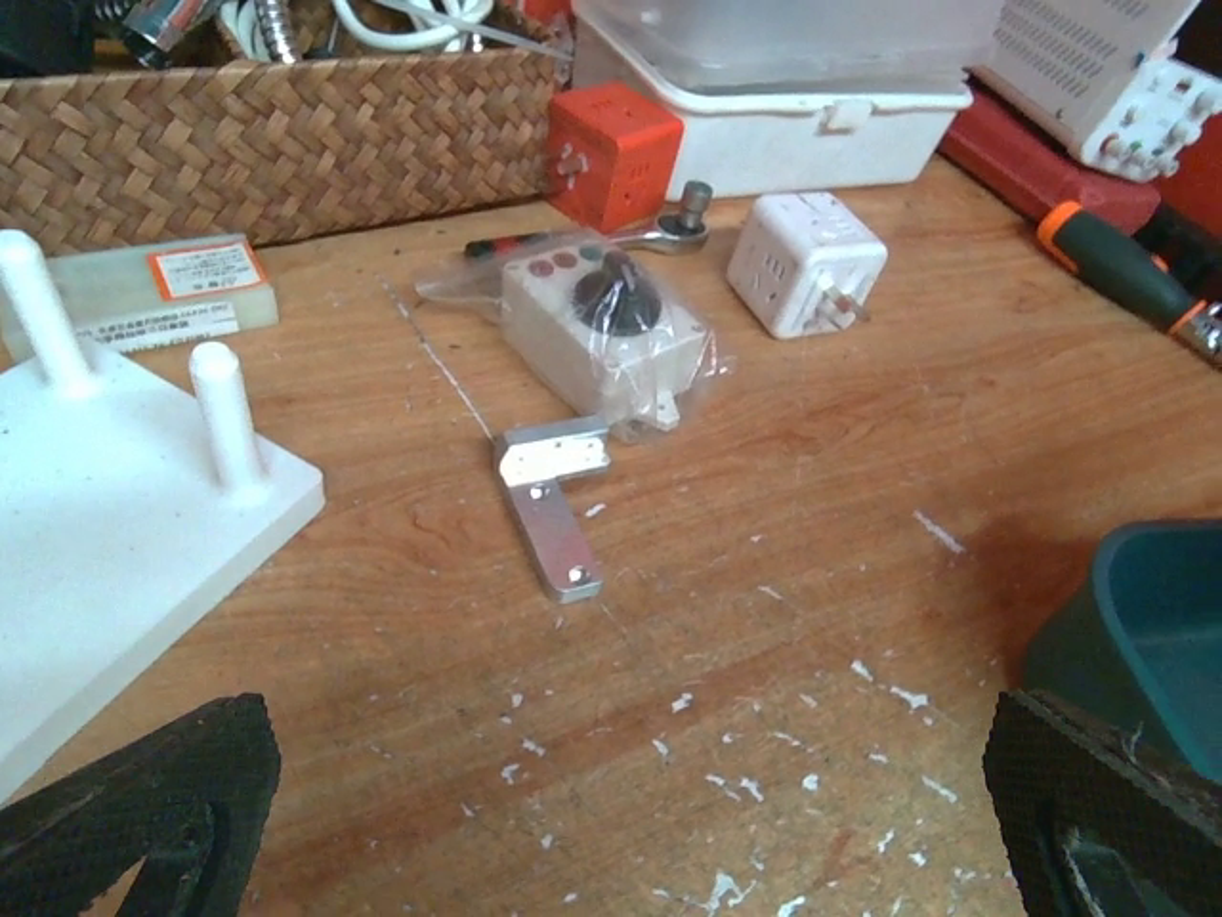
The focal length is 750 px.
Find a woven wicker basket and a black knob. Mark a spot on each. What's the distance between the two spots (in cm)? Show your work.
Woven wicker basket: pixel (268, 134), depth: about 31.9 cm
Black knob: pixel (619, 297), depth: about 31.0 cm
Offset across the image: about 16.9 cm
Depth offset = 31.9 - 31.0 = 0.9 cm
Straight-line distance = sqrt(offset across the image^2 + depth offset^2) = sqrt(16.9^2 + 0.9^2) = 16.9 cm
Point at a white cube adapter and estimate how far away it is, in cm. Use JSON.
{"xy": [804, 262], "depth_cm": 36.8}
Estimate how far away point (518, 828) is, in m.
0.218
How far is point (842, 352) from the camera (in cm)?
41.4
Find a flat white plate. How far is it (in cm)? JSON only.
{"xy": [113, 516], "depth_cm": 23.9}
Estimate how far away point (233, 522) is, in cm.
24.7
